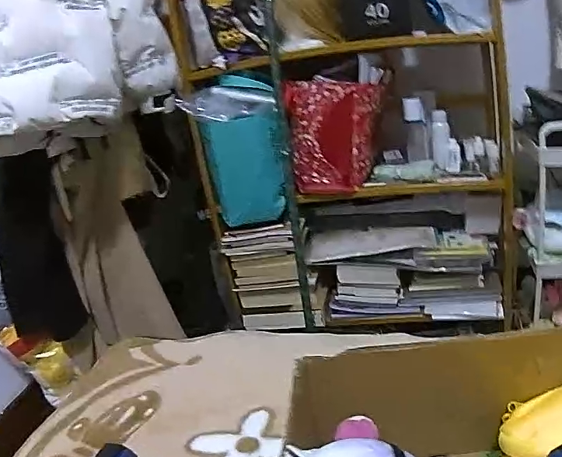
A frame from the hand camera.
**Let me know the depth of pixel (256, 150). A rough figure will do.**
roughly 1010 mm

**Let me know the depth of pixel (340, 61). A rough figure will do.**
roughly 994 mm

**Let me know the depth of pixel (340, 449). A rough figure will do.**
roughly 206 mm

